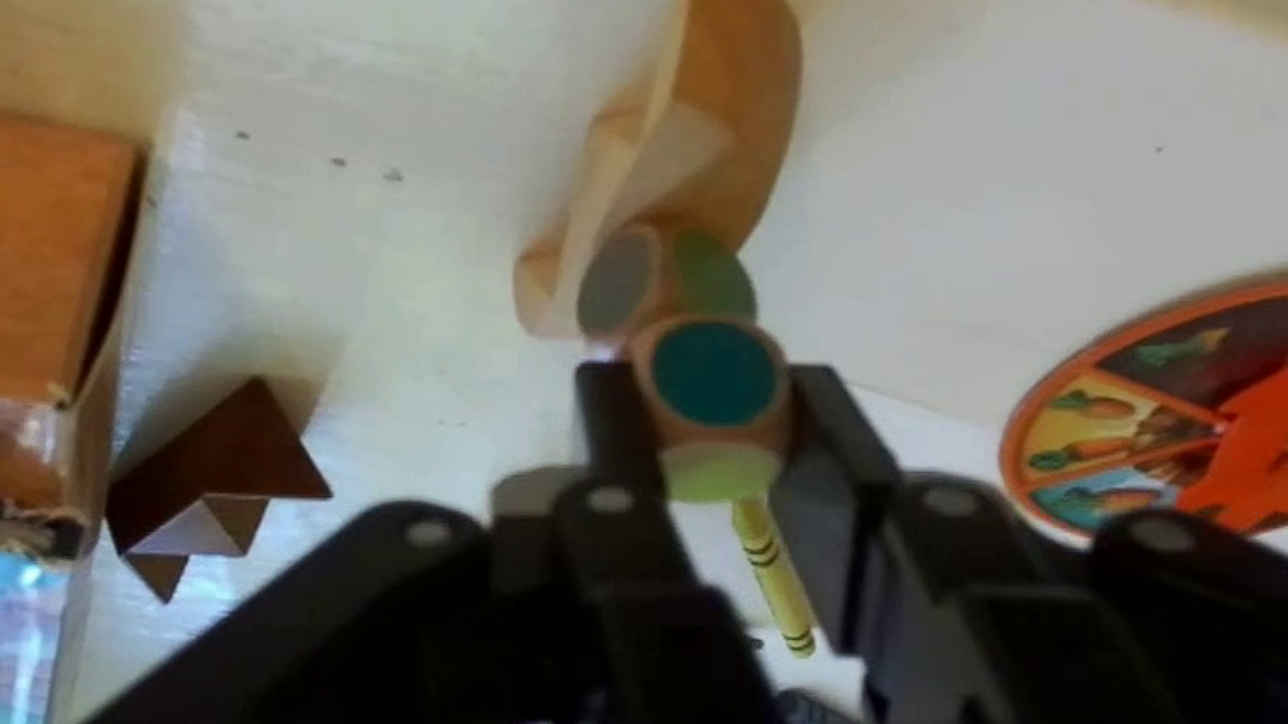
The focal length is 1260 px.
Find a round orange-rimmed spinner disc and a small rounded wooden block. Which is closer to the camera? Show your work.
Round orange-rimmed spinner disc: at (1153, 405), depth: about 24.8 cm
Small rounded wooden block: at (710, 371), depth: about 15.9 cm
Comparison: 15.9 < 24.8
Closer to the camera: small rounded wooden block
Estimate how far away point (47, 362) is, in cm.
16.8
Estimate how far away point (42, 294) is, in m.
0.174
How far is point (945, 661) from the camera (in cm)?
10.5
